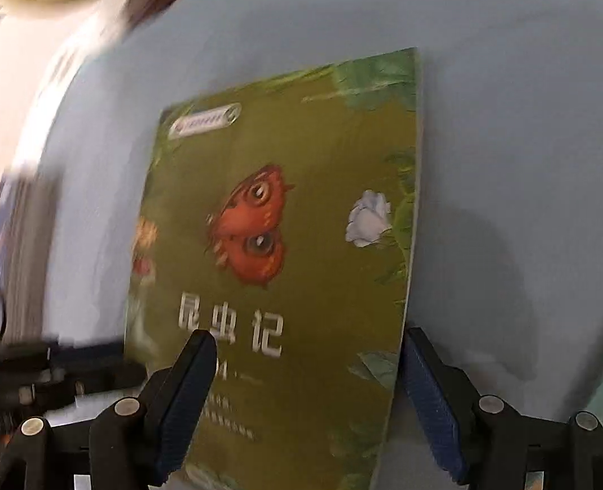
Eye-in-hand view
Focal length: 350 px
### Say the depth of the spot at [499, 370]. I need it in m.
about 0.10 m

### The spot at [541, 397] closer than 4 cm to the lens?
no

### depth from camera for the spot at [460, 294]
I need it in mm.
about 110 mm

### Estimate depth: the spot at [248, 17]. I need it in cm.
about 20 cm

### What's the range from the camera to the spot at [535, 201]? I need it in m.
about 0.10 m

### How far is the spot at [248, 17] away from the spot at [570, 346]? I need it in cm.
about 25 cm

